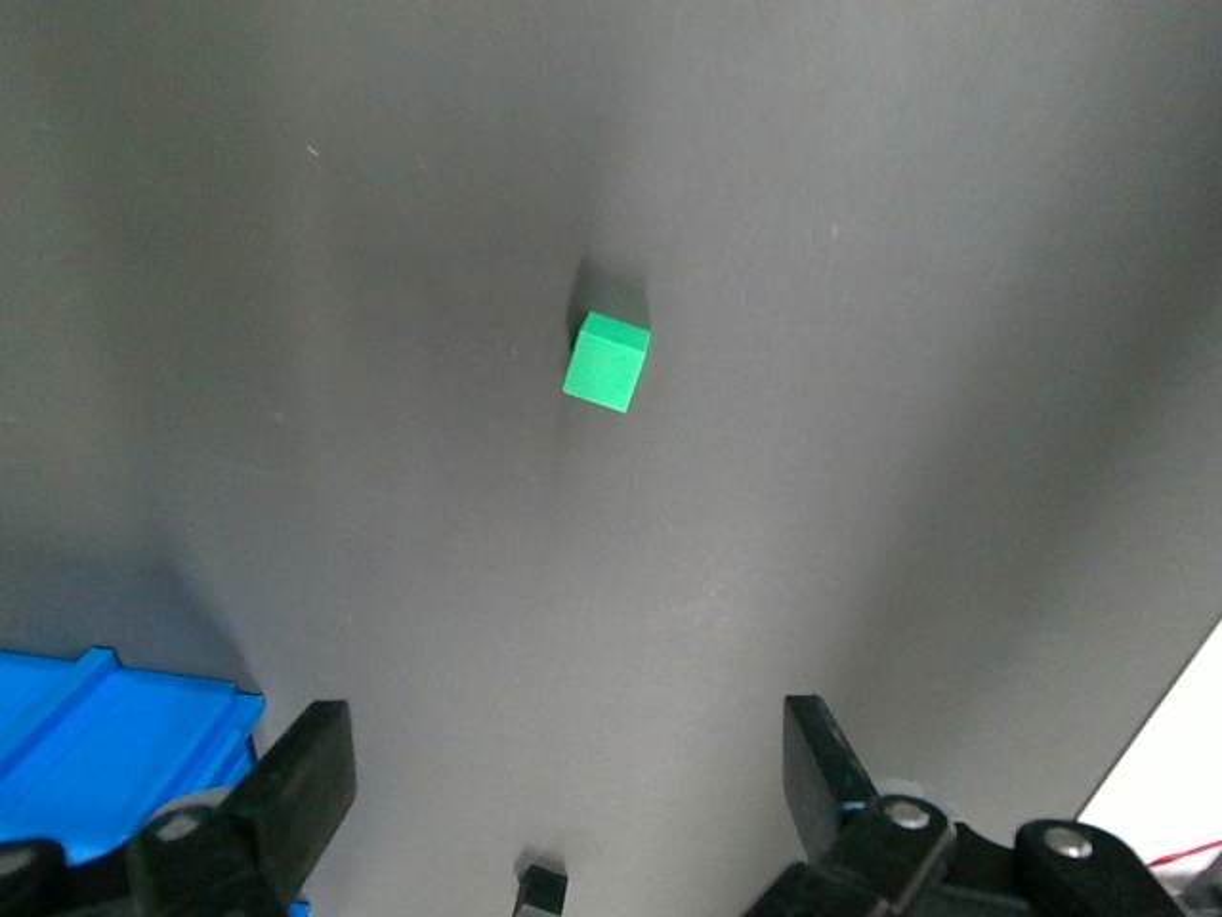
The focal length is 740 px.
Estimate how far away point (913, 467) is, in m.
0.419
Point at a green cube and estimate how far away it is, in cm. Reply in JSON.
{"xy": [608, 354], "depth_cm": 37.5}
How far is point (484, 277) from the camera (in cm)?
39.6
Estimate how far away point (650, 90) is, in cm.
34.4
